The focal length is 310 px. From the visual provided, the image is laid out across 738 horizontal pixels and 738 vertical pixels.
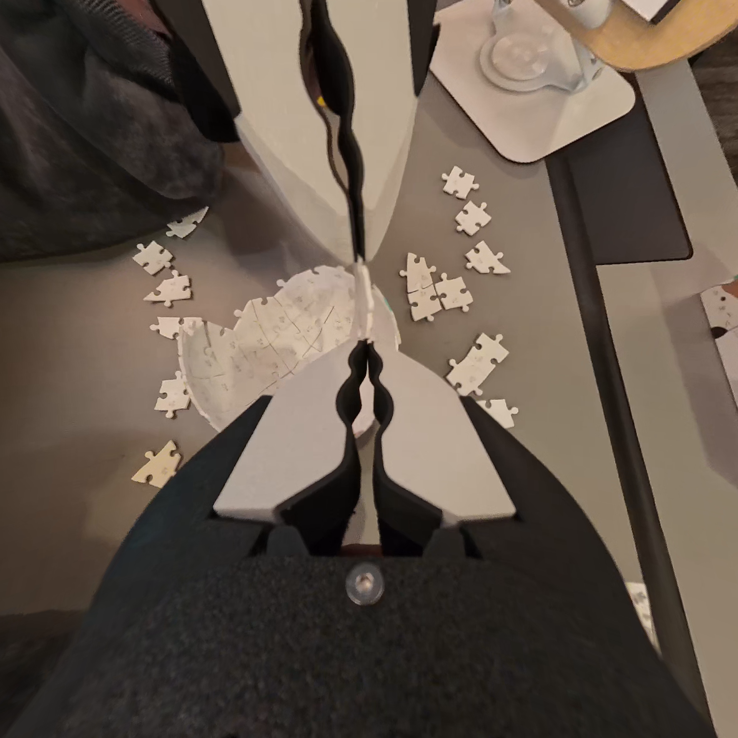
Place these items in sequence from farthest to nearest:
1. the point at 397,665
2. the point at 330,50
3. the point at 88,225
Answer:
the point at 88,225 → the point at 330,50 → the point at 397,665

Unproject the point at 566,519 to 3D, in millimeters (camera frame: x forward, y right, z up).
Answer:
(63, 40, -30)

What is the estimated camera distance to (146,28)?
15.4 centimetres

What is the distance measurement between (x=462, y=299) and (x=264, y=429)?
0.244 metres

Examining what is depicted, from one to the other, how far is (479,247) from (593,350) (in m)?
0.137

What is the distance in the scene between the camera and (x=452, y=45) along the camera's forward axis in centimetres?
35.0

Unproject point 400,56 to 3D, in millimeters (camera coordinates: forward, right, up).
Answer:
(101, 10, 102)

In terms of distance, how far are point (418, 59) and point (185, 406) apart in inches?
10.67

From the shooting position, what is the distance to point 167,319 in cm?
28.1

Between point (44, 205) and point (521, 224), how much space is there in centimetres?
42.0

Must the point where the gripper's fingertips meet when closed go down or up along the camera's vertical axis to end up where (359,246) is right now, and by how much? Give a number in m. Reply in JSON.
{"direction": "up", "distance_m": 0.038}

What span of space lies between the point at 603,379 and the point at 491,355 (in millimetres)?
98

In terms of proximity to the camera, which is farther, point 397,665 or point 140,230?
point 140,230

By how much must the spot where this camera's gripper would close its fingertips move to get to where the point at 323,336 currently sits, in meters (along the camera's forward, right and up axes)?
(0.101, -0.035, 0.015)

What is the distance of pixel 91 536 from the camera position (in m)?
0.242

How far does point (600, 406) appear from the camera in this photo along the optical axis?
26.1cm

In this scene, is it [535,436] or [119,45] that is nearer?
[119,45]

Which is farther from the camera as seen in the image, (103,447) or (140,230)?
(140,230)

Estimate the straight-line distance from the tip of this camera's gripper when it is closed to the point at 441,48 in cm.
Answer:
41.6

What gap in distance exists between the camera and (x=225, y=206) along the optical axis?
1.013 feet

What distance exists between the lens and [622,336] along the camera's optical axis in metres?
0.275

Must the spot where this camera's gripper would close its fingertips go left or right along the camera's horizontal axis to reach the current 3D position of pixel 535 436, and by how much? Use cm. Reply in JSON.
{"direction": "right", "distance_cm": 13.8}

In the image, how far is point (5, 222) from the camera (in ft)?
0.846

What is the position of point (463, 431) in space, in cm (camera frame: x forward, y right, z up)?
(8.3, 2.5, -1.7)

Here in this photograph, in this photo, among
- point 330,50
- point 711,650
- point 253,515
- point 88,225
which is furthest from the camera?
point 88,225

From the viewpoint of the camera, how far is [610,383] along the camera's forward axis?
26.6 centimetres

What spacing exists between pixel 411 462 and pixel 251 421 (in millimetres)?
44
